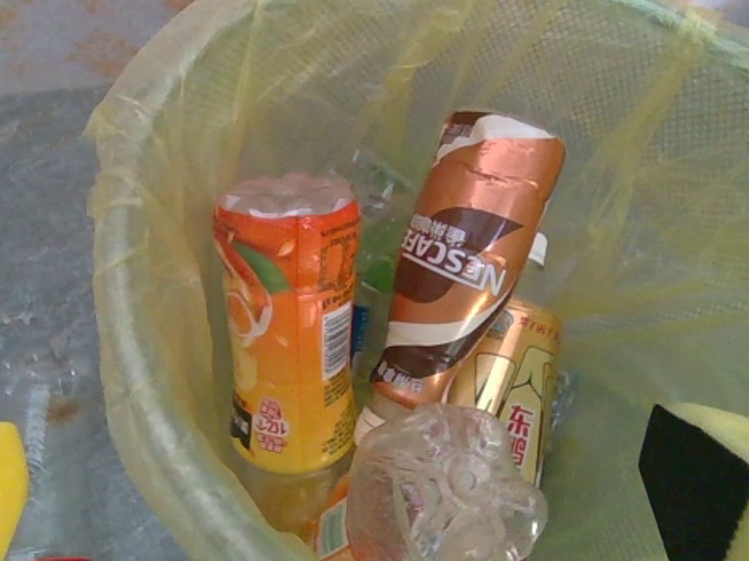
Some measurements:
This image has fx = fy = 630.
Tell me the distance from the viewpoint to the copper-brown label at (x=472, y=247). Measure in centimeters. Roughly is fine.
27

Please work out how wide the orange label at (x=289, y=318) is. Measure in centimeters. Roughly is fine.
5

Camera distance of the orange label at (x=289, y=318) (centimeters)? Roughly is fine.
26

